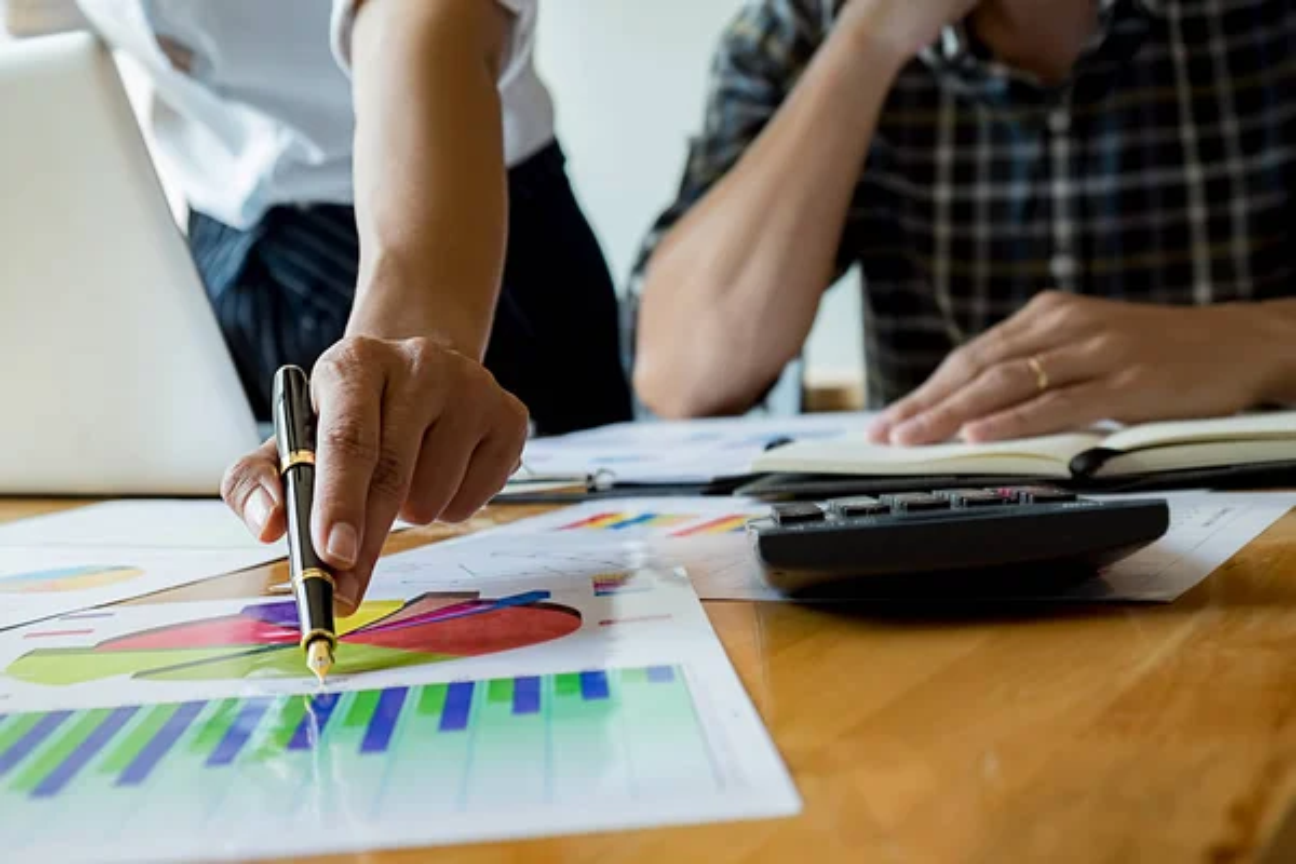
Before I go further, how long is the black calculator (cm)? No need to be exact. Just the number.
16
